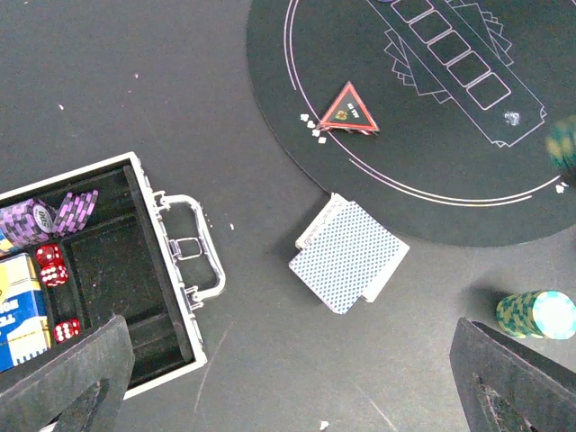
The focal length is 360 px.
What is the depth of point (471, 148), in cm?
39.0
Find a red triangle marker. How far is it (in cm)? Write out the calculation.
Position in the image: (346, 114)
Endpoints: (332, 104), (374, 134)
Size in pixels = √((374 - 332)² + (134 - 104)²) = 52 px
Real size ≈ 5.6 cm
Distance from the camera = focal length × real size / size in pixels = 360 × 5.6 / 52 = 38.8 cm
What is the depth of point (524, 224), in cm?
37.1
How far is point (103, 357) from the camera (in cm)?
8.1
